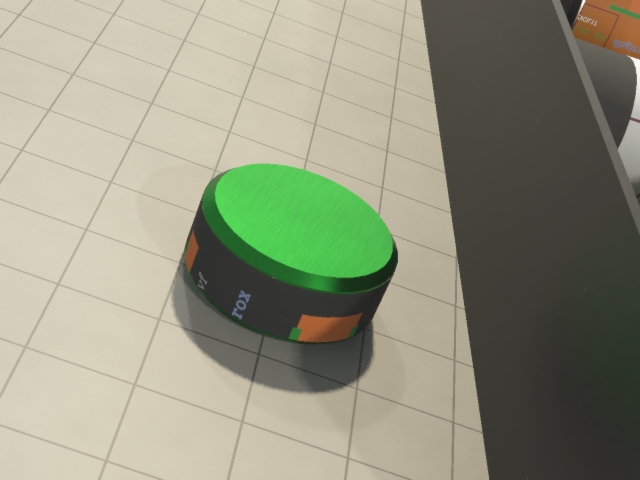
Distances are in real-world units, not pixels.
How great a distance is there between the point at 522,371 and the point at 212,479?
0.127 m

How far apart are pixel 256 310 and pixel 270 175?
70mm

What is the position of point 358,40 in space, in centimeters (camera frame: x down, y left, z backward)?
(-12.3, -2.4, -76.7)

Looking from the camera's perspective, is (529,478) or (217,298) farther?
(217,298)

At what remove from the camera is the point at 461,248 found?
59.2cm

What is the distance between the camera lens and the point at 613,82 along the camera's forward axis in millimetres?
649

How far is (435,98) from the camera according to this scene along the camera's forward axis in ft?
2.404

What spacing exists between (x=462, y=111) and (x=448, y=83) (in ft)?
0.173

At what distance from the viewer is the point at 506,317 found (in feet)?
1.650

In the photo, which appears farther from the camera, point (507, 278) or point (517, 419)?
point (507, 278)

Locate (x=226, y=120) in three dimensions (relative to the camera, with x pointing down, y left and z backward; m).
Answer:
(-0.060, 0.047, -0.626)

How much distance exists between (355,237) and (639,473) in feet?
0.603

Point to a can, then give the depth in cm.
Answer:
(290, 254), 48.1 cm

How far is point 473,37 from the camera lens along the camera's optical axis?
0.688m

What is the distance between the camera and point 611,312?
40.7cm

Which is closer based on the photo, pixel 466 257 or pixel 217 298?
pixel 217 298

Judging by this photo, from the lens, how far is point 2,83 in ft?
1.903

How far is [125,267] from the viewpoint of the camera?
1.633 feet
